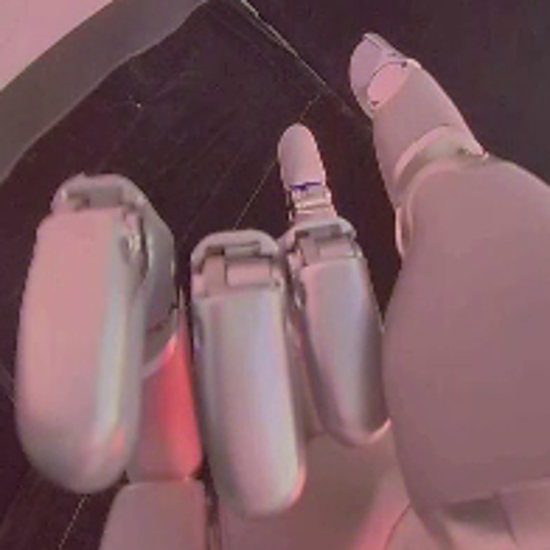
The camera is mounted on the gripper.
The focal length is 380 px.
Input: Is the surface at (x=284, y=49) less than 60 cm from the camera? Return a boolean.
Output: False
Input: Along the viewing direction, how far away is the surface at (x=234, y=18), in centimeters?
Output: 77.8 cm.
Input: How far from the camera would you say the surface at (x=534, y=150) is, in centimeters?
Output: 84.8 cm.
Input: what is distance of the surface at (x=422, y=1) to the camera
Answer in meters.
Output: 0.791 m.
